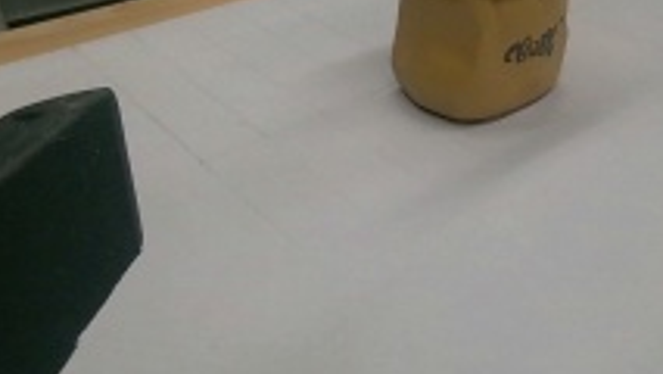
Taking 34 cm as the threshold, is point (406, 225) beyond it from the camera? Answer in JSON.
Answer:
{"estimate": false}
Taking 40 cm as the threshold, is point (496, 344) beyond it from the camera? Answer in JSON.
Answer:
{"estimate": false}
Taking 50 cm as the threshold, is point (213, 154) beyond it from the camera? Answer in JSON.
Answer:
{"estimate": false}
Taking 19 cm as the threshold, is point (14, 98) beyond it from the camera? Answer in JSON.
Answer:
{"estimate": true}
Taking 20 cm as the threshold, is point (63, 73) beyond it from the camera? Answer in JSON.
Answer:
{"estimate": true}
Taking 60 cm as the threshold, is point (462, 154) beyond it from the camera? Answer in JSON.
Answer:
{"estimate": false}
